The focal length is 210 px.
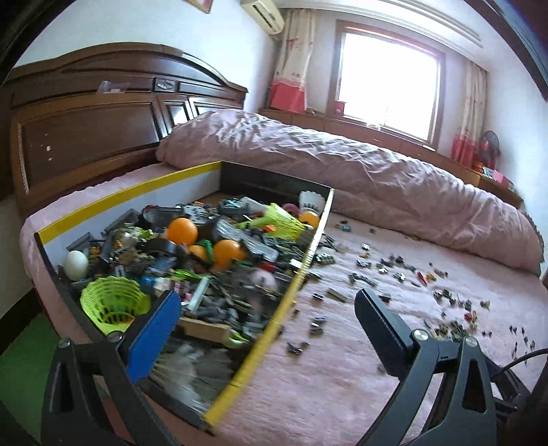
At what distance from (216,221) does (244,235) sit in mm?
40

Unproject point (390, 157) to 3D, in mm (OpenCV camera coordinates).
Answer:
(445, -265, 642)

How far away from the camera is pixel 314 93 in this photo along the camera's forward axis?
7.328 ft

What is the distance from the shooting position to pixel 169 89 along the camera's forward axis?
911mm

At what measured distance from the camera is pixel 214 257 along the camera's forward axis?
230 millimetres

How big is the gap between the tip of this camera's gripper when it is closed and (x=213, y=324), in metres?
0.048

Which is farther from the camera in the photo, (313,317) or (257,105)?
(257,105)

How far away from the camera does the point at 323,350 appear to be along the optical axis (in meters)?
0.202

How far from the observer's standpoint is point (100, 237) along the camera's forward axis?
26.8 centimetres

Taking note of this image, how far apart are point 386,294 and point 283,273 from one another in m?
0.183

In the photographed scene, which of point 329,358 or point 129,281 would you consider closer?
point 129,281

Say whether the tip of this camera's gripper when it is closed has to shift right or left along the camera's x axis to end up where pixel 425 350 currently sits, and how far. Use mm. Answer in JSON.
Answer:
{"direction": "right", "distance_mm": 57}

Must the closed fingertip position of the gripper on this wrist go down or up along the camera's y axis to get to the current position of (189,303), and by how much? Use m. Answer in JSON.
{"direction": "down", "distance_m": 0.023}

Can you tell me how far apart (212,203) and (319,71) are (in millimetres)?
2635

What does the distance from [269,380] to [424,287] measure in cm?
33.0

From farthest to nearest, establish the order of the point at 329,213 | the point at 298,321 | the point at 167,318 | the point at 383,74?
1. the point at 383,74
2. the point at 329,213
3. the point at 298,321
4. the point at 167,318

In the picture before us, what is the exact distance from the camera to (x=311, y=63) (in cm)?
203.4

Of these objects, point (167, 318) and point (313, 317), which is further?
point (313, 317)

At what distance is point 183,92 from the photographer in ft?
3.349

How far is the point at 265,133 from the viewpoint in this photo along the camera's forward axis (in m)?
0.758

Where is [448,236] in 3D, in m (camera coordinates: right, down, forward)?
(0.525, 0.018, 0.449)

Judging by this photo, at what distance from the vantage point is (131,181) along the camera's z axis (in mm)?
567

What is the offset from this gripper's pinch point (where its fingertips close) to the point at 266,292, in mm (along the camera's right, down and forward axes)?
(-2, 25, 67)

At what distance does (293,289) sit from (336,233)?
0.332 m

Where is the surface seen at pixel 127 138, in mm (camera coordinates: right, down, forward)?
(-578, -378, 664)

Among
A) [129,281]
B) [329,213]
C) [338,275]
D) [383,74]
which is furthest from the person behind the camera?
[383,74]

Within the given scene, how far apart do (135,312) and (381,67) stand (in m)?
3.251
